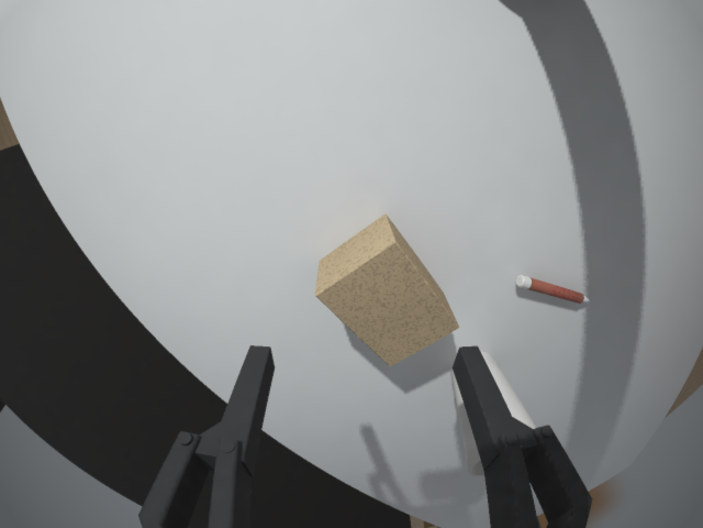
Depth-wise, of point 183,184 and the pen near 550,289, the nearer is point 183,184.
The depth of the box near 385,293 is one hundred seventy-eight millimetres.
The range from the camera to point 99,264 is two hundred twelve millimetres.
The camera sees point 645,176 at a depth of one hundred eighty-one millimetres.
